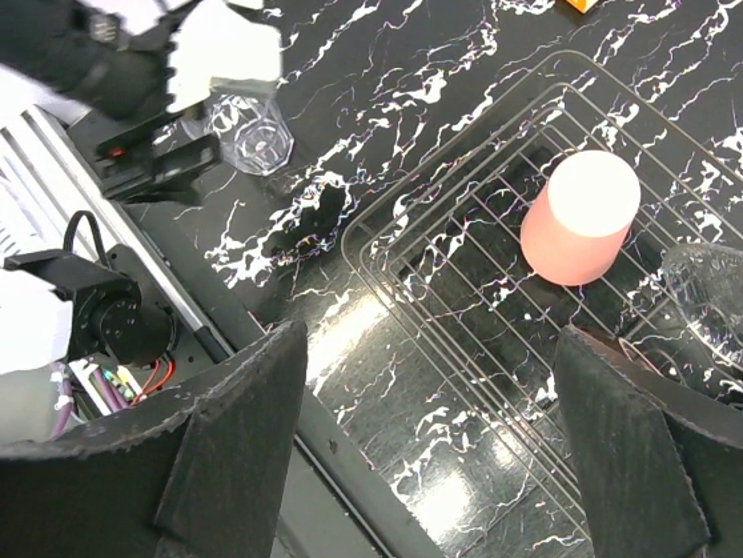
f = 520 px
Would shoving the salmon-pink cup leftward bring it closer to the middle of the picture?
yes

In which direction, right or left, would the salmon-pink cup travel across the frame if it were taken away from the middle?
right

